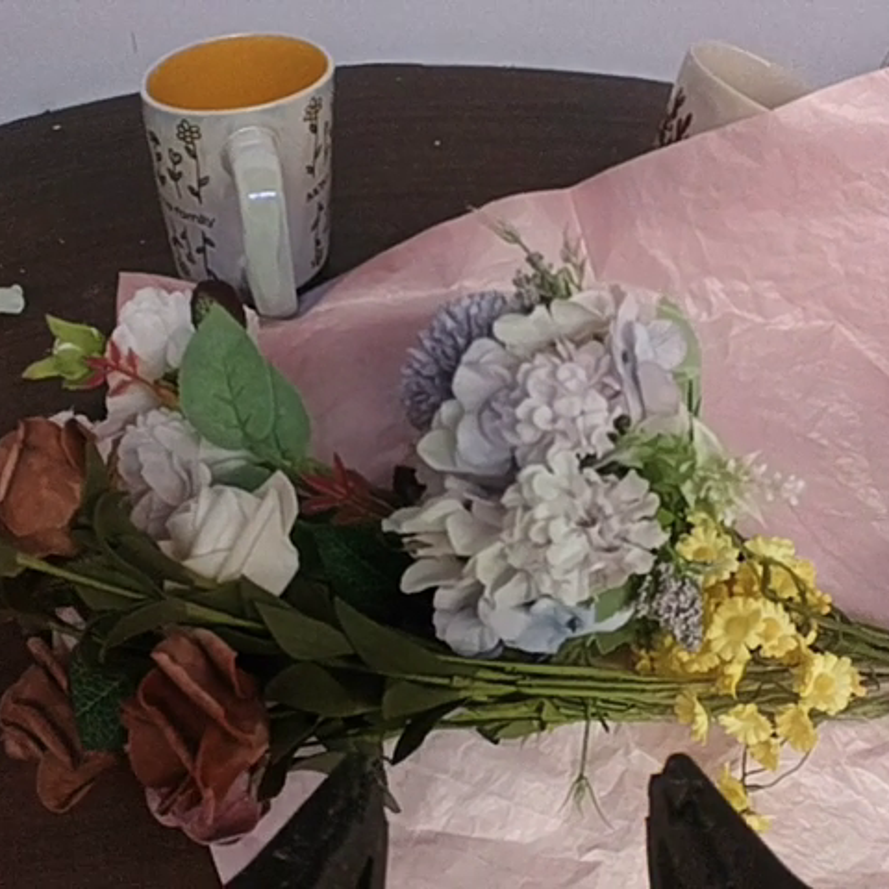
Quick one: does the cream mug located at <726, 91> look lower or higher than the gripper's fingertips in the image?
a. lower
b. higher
b
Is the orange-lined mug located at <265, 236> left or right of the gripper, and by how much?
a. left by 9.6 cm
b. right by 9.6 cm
a
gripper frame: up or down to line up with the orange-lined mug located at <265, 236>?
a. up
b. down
a
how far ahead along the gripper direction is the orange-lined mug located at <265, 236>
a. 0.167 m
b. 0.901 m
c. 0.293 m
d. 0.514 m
a
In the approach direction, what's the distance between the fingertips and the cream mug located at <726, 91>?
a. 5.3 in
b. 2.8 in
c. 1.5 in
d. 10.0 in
d
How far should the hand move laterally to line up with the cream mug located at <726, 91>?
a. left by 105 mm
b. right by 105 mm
b
